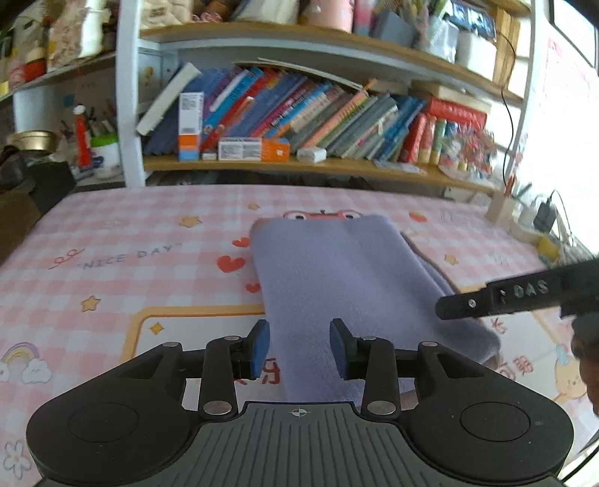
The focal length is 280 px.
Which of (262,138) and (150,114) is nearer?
(150,114)

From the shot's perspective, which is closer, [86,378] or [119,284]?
[86,378]

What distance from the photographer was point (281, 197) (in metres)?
0.496

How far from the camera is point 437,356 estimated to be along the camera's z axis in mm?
84

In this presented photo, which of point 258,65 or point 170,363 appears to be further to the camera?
point 258,65

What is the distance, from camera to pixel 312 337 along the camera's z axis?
0.649ft

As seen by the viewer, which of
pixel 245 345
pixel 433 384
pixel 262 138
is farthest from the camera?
pixel 262 138

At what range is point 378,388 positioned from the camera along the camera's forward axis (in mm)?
68

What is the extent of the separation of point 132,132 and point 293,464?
58.0cm

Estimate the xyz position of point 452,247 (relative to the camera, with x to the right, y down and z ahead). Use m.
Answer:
(0.250, -0.019, 0.416)

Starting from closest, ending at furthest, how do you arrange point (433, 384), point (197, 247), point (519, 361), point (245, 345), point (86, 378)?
point (433, 384) < point (245, 345) < point (86, 378) < point (519, 361) < point (197, 247)

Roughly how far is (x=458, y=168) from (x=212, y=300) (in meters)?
0.683

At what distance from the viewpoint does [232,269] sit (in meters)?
0.319

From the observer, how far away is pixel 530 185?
0.454 metres

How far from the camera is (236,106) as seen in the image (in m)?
0.516

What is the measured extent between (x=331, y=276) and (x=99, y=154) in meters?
0.600

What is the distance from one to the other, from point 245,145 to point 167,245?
11.09 inches

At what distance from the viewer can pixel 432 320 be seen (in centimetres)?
21.0

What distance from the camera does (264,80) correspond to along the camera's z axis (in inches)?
19.53

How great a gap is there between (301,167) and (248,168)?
0.109 meters

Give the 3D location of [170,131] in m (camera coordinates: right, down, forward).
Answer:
(-0.281, -0.276, 0.513)

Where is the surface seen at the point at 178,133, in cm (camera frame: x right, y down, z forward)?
(-26.3, -27.0, 51.9)

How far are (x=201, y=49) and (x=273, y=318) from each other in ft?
2.424
